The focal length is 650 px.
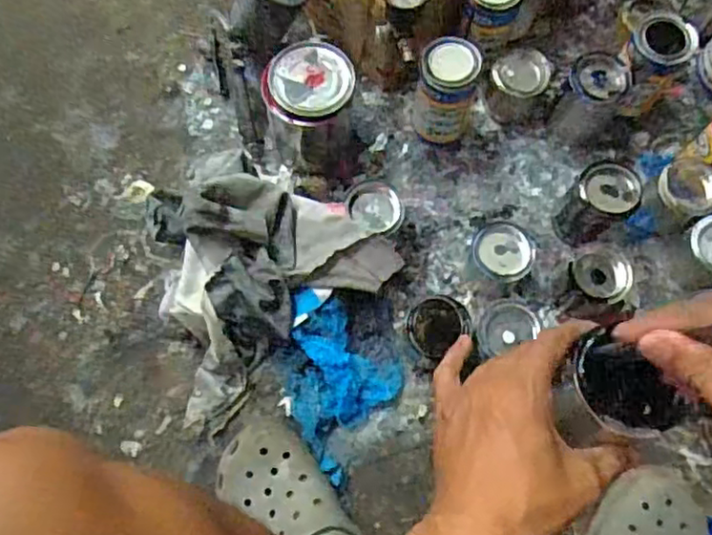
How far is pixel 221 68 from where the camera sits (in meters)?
0.830

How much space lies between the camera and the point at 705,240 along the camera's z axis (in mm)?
746

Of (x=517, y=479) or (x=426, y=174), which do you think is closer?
(x=517, y=479)

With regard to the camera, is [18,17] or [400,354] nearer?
[400,354]

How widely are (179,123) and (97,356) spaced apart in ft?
1.055

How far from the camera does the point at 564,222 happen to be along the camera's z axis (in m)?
0.811

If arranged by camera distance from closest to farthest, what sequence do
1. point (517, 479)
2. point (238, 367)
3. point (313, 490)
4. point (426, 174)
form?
point (517, 479), point (313, 490), point (238, 367), point (426, 174)

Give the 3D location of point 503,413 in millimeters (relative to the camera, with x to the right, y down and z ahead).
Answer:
(86, 85, 378)

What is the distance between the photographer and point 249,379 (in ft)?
2.454

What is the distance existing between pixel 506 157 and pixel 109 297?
20.98 inches

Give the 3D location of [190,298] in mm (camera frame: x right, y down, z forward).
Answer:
(-179, 33, 696)

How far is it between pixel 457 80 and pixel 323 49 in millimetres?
160

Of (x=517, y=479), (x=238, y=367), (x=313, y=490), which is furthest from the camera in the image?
(x=238, y=367)

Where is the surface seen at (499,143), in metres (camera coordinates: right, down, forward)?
(0.191, -0.164, 0.857)

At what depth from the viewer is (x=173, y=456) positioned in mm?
728

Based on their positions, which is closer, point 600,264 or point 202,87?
point 600,264

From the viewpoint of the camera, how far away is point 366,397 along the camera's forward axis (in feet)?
2.413

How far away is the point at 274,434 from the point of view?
0.692m

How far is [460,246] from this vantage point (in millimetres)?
805

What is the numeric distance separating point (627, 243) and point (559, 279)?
0.335 feet

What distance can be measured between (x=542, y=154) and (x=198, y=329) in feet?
1.601

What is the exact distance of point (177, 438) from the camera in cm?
73.2

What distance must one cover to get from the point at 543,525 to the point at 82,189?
0.697m
